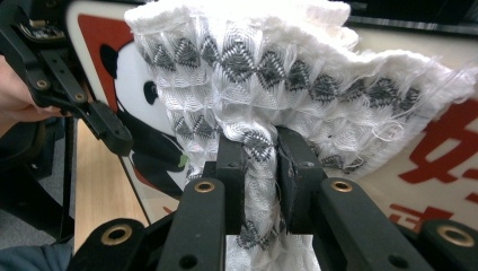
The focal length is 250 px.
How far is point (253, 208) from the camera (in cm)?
8.5
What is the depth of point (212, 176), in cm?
8.0
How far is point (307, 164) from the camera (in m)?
0.073
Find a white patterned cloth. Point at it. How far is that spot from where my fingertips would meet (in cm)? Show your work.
Where the fingertips would meet: pixel (257, 149), depth ≈ 11.2 cm
White patterned cloth: pixel (257, 69), depth ≈ 7.6 cm
Forward = object depth - fingertip depth = 7.6 - 11.2 = -3.6 cm
Right of the fingertips ≈ -0.3 cm
Down from the fingertips ≈ -2.7 cm
Distance = √(forward² + right² + down²) = √((-3.6)² + (-0.3)² + (-2.7)²) = 4.5 cm
